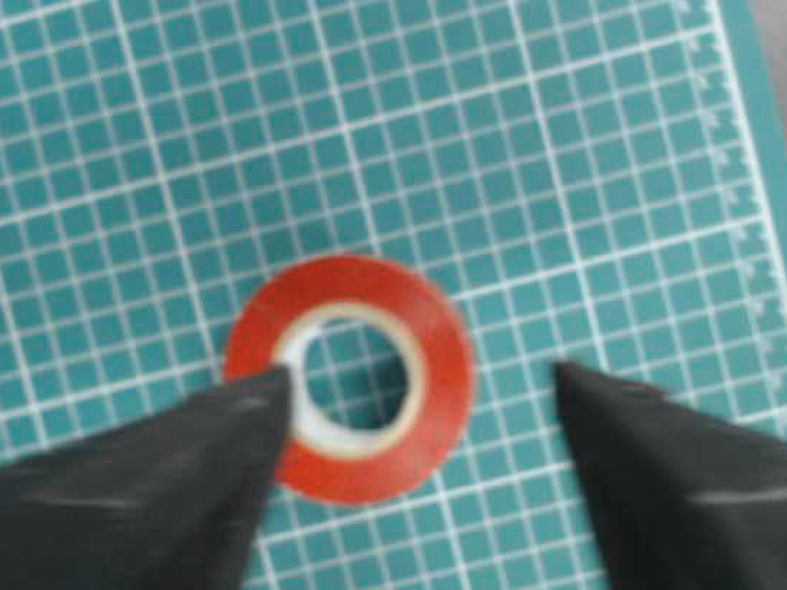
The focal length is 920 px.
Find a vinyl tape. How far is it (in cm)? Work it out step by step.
Location: (339, 463)
Endpoints: (298, 265), (416, 485)
Span in the image = sqrt((416 - 298)^2 + (485 - 265)^2) = 250 px
Real span ≈ 6.1 cm
Depth = focal length * real span / span in the image = 920 * 6.1 / 250 = 22.4 cm
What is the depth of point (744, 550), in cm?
8.9
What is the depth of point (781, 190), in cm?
23.2
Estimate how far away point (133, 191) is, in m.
0.239
